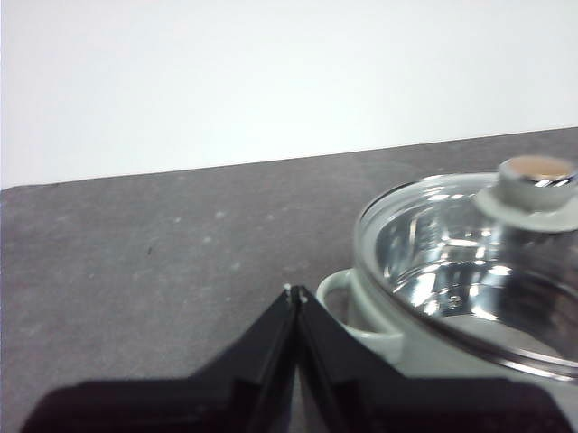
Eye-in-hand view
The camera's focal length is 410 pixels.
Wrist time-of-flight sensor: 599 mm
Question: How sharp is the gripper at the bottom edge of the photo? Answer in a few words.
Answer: Dark and out of focus

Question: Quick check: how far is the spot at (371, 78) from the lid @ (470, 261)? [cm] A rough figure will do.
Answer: 51 centimeters.

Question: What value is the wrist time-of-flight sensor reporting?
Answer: The wrist time-of-flight sensor is reporting 599 mm.

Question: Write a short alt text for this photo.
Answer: Gripper near a lidded pot

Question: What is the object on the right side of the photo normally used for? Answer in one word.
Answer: Cooking

